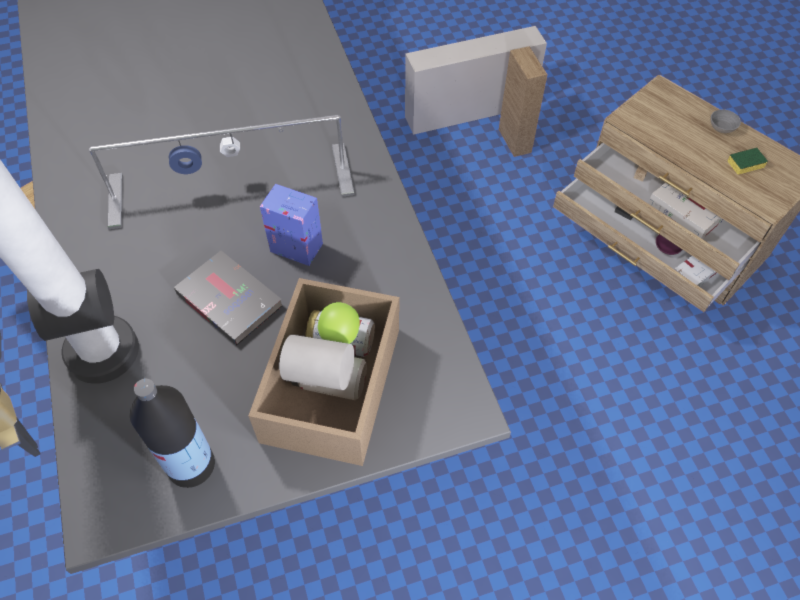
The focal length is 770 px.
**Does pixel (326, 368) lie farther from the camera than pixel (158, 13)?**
no

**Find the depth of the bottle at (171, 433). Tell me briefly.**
Maybe 4.0 ft.

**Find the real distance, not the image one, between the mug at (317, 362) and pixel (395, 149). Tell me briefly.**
About 6.2 ft, straight-line.

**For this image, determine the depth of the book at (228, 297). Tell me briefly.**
It's about 5.2 ft away.

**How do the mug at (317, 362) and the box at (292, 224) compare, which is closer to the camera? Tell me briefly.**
It's the mug.

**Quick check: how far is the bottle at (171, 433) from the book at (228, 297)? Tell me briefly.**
About 1.4 ft apart.

